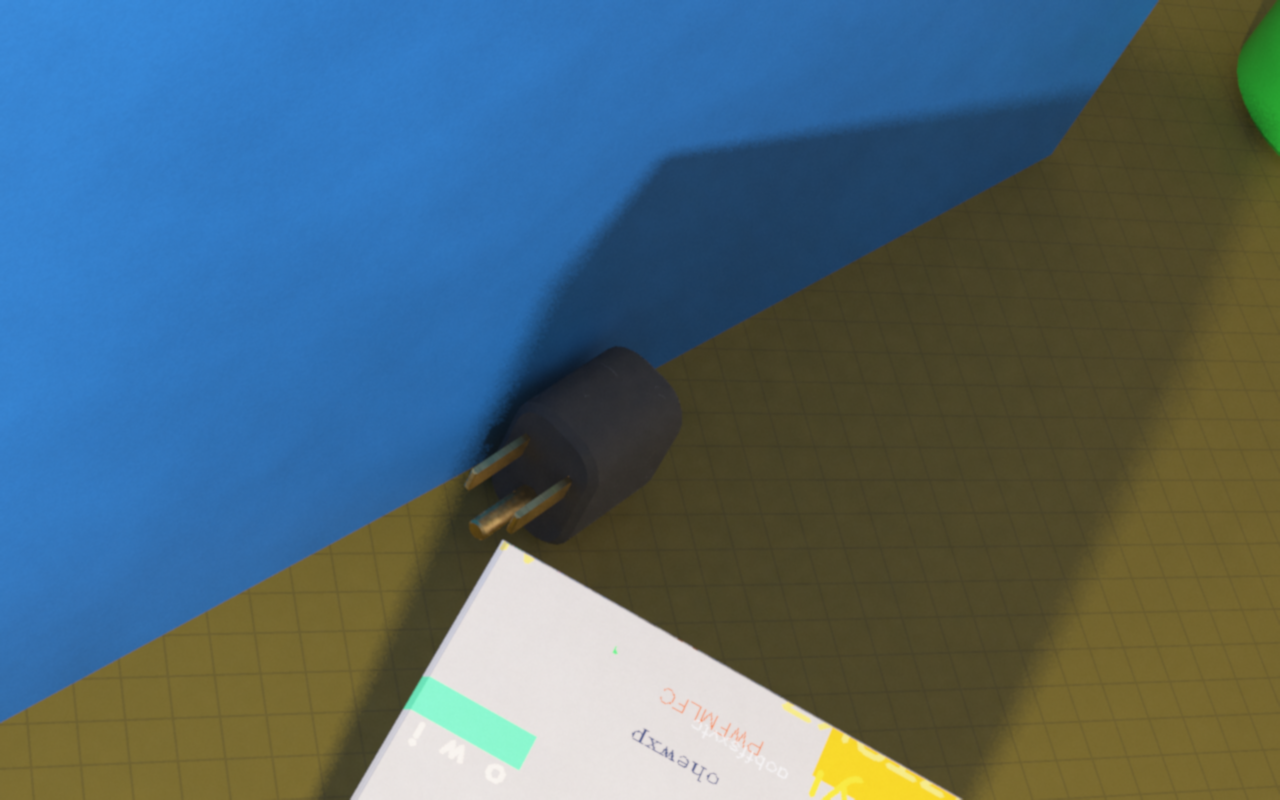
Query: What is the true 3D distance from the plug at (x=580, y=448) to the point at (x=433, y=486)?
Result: 4.1 centimetres
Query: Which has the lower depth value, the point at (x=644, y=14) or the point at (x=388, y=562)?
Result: The point at (x=644, y=14)
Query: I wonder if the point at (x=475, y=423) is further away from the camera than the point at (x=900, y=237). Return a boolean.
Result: False
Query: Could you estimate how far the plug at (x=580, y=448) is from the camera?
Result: 49.0 centimetres
